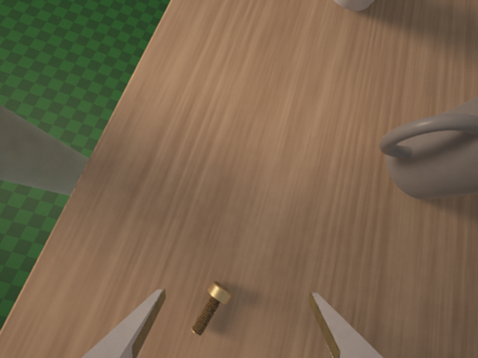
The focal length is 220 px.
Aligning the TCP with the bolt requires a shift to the left.
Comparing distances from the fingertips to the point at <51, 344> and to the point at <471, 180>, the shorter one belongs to the point at <51, 344>.
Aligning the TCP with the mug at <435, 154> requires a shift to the right.
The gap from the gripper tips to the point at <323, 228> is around 10 centimeters.
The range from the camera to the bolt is 14 centimeters.
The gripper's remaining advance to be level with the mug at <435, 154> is 6 centimeters.
